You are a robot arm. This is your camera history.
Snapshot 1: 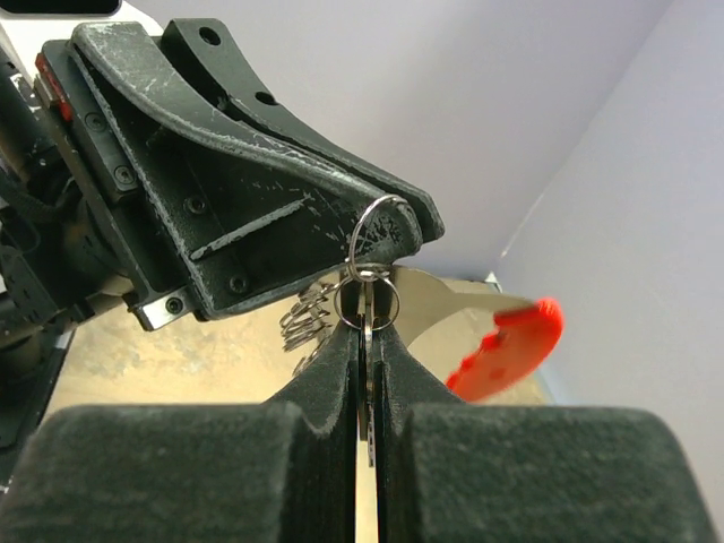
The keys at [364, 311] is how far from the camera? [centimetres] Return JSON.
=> {"answer_cm": 13.2}
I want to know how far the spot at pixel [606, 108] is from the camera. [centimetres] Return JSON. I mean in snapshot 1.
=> {"answer_cm": 73.6}
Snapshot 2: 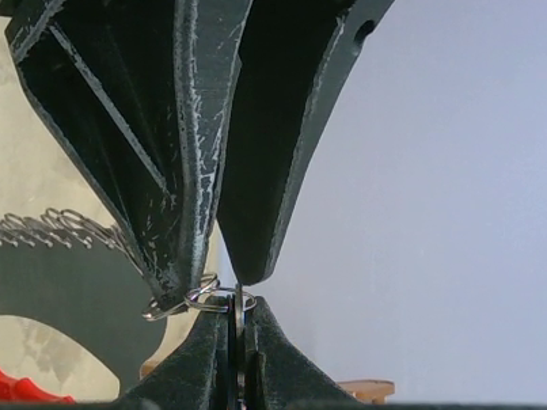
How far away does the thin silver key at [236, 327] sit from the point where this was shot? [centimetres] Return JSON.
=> {"answer_cm": 11.5}
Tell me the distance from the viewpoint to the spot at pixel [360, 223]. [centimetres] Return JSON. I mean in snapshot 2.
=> {"answer_cm": 75.4}
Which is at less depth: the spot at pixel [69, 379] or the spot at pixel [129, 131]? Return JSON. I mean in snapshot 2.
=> {"answer": "spot at pixel [129, 131]"}
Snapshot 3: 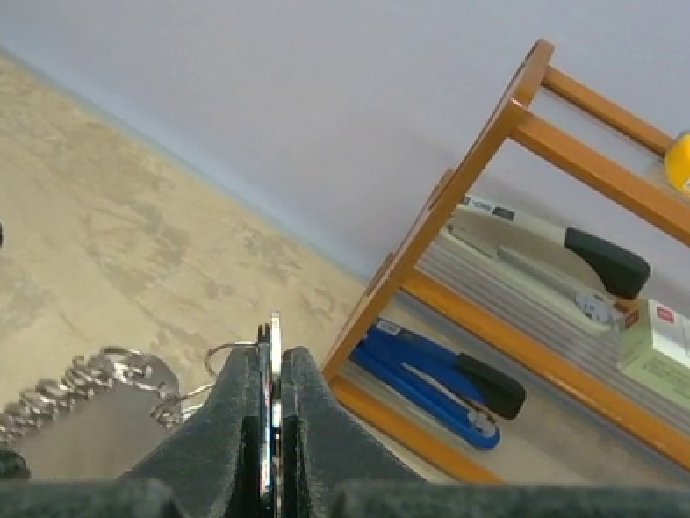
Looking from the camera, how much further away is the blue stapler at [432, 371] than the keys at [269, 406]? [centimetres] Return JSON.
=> {"answer_cm": 49.0}
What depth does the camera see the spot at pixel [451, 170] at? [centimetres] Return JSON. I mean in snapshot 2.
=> {"answer_cm": 70.6}
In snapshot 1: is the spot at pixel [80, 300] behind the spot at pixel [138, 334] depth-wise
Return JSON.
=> {"answer": false}
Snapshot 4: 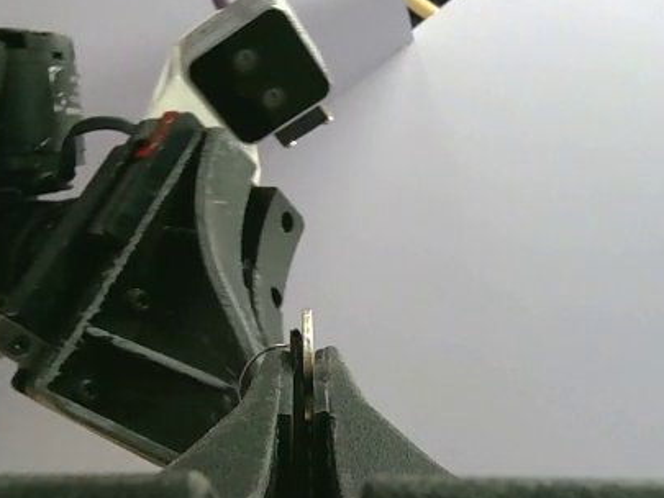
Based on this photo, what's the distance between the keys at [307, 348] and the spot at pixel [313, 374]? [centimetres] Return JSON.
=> {"answer_cm": 1.8}
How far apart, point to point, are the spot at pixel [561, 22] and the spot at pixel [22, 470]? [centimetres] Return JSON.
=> {"answer_cm": 103.0}
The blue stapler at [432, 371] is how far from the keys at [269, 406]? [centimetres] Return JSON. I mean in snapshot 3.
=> {"answer_cm": 50.2}
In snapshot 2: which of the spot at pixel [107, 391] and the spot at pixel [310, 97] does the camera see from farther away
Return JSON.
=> {"answer": "spot at pixel [107, 391]"}
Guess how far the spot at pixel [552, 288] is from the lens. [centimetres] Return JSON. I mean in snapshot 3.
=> {"answer_cm": 53.3}
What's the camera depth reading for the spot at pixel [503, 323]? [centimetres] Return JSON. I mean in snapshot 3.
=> {"answer_cm": 48.8}
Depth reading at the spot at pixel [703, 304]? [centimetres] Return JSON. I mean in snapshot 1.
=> {"answer_cm": 55.9}
